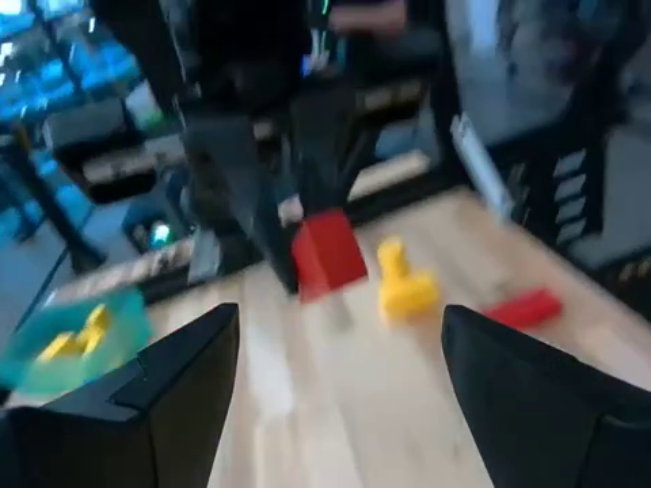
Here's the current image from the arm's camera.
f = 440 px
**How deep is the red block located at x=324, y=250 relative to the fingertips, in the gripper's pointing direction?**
The forward offset of the red block located at x=324, y=250 from the gripper's fingertips along the approach axis is 39mm.

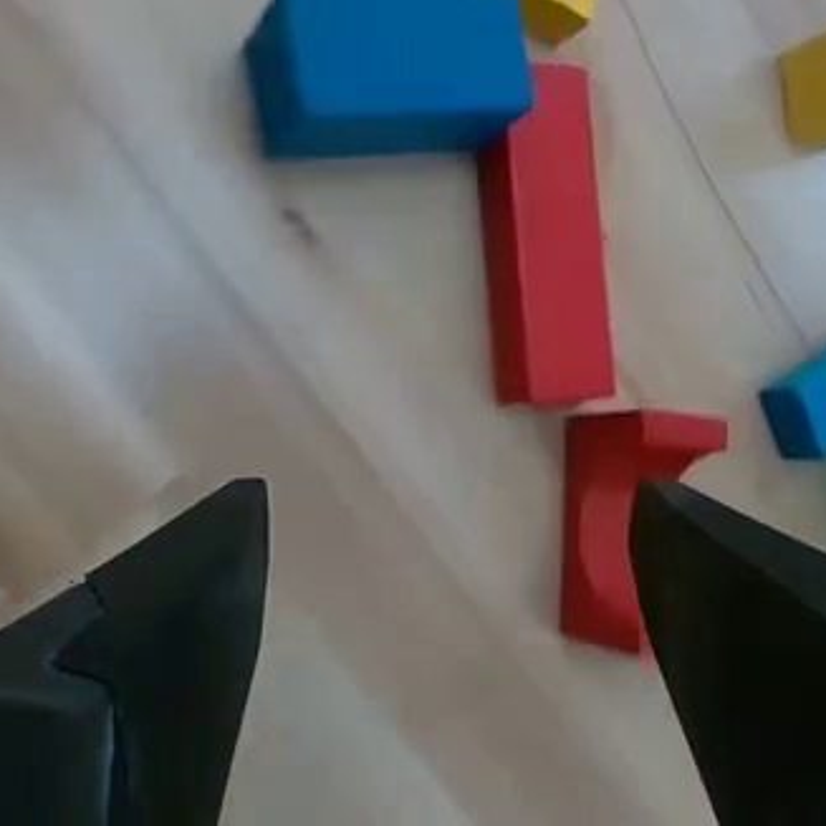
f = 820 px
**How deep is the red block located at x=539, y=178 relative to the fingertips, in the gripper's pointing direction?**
The forward offset of the red block located at x=539, y=178 from the gripper's fingertips along the approach axis is 121mm.

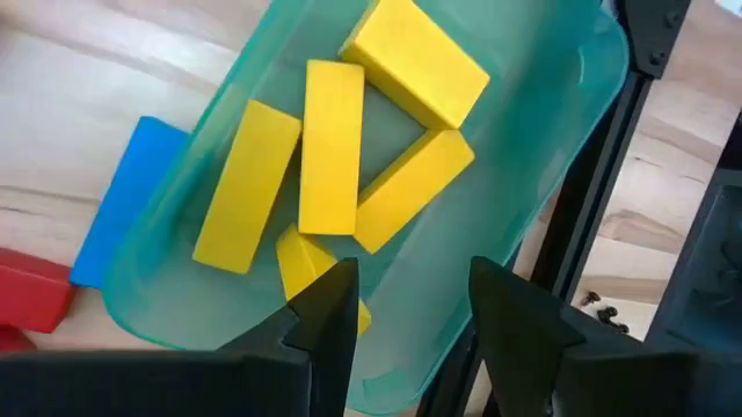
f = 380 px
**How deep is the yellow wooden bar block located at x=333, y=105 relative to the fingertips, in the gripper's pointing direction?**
The forward offset of the yellow wooden bar block located at x=333, y=105 from the gripper's fingertips along the approach axis is 68mm.

